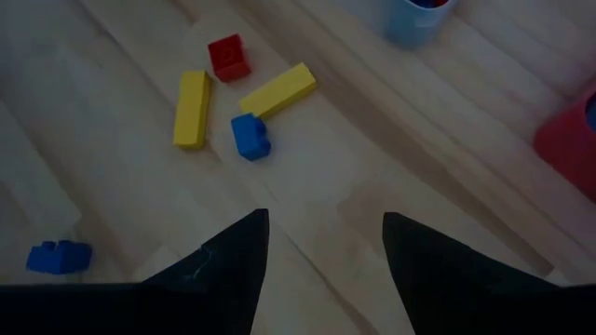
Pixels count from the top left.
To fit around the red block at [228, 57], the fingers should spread 0.033m.
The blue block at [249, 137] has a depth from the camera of 0.252m.
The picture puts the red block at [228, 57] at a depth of 0.281m.
